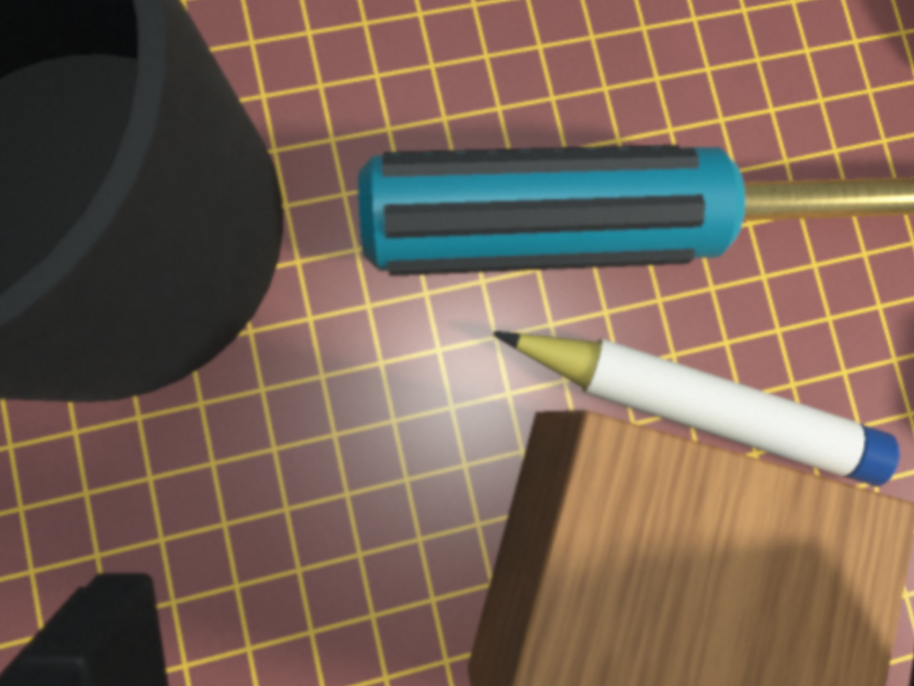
Relative to the camera, the marker sits at a depth of 165 mm.
Straight-line range from the fingertips to the screwdriver @ <611, 206>: 82 mm.
In the end effector frame, the vertical misalignment between the approach axis and the cube is 9 mm up.
Relative to the end effector, pixel <437, 491> falls on the left.
To reach the cube, the hand has to go right.
Measured from the fingertips in the gripper frame, pixel <733, 67> lies 47 mm right, 83 mm up and 101 mm forward.
Seen from the wrist camera, the marker is offset from the fingertips by 38 mm right.
